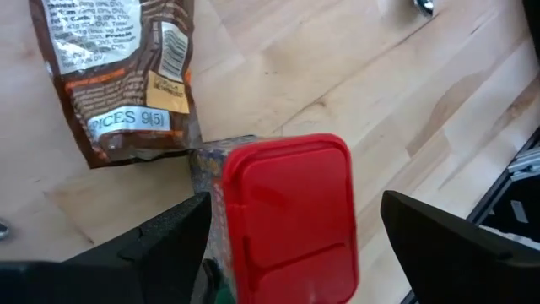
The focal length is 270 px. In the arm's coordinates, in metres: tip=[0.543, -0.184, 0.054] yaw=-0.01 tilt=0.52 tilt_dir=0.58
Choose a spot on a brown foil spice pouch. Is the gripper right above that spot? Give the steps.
Brown foil spice pouch: pixel (116, 46)
Spot straight below the gripper: (297, 202)
Offset right in the image ≈ -0.066 m
Offset up in the image ≈ 0.066 m
Image right, in the arm's axes = (cos(yaw), sin(yaw)) = (cos(-0.01), sin(-0.01)) = (1.000, -0.010)
Image up, in the arm's axes = (-sin(yaw), cos(yaw)) = (0.010, 1.000)
Move = offset right * image right + offset up * image up = -0.066 * (1.000, -0.010) + 0.066 * (0.010, 1.000) = (-0.065, 0.067) m
New position = tip + move = (0.543, -0.184) + (-0.065, 0.067) = (0.478, -0.117) m
Distance to move = sqrt((-0.065)^2 + 0.067^2) = 0.093 m
Lined up (within 0.02 m)? 0.093 >= 0.02, so no
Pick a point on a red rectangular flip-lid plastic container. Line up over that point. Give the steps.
Red rectangular flip-lid plastic container: pixel (288, 178)
Spot straight below the gripper: (297, 202)
Offset right in the image ≈ -0.016 m
Offset up in the image ≈ 0.014 m
Image right, in the arm's axes = (cos(yaw), sin(yaw)) = (cos(-0.01), sin(-0.01)) = (1.000, -0.010)
Image up, in the arm's axes = (-sin(yaw), cos(yaw)) = (0.010, 1.000)
Move = offset right * image right + offset up * image up = -0.016 * (1.000, -0.010) + 0.014 * (0.010, 1.000) = (-0.016, 0.014) m
New position = tip + move = (0.543, -0.184) + (-0.016, 0.014) = (0.527, -0.170) m
Distance to move = sqrt((-0.016)^2 + 0.014^2) = 0.021 m
Lined up before moving (within 0.02 m)? 0.021 >= 0.02, so no
